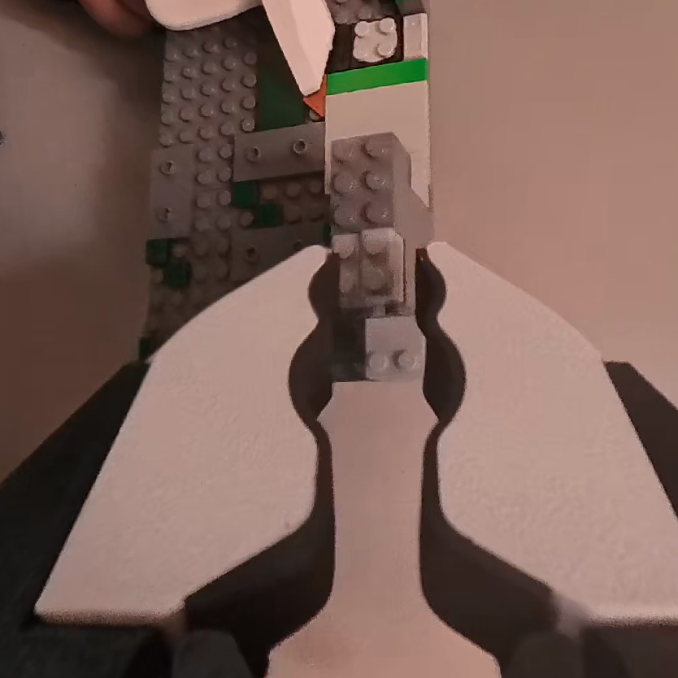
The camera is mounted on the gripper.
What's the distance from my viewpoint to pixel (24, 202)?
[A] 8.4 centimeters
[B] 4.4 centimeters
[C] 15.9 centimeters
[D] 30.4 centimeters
[D]

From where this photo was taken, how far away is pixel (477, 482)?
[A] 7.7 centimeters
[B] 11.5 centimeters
[A]

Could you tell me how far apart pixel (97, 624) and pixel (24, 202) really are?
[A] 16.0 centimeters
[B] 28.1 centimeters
[B]

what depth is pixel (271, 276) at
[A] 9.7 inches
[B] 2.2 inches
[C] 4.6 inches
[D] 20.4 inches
[C]

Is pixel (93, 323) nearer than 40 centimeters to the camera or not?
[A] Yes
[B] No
[A]

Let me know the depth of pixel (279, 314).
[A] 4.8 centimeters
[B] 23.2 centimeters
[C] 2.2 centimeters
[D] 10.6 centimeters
[D]

